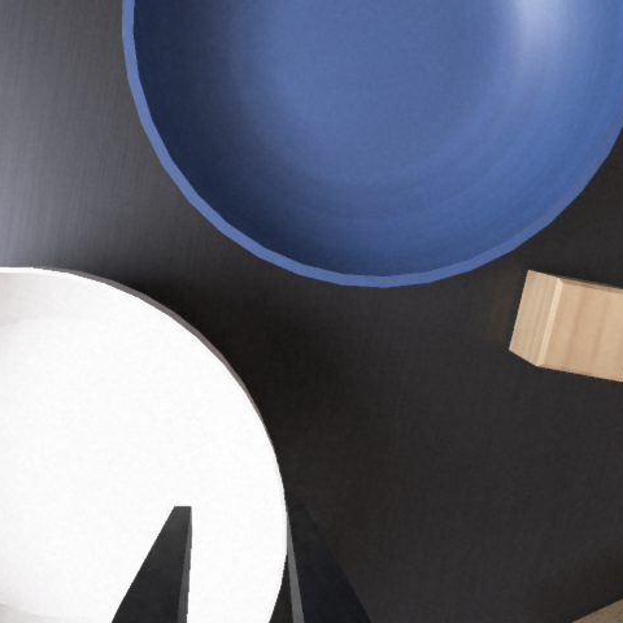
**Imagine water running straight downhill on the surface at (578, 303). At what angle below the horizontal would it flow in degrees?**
0°.

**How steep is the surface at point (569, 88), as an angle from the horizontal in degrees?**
45°.

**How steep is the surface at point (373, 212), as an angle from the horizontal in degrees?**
36°.

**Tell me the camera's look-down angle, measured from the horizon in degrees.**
80°.

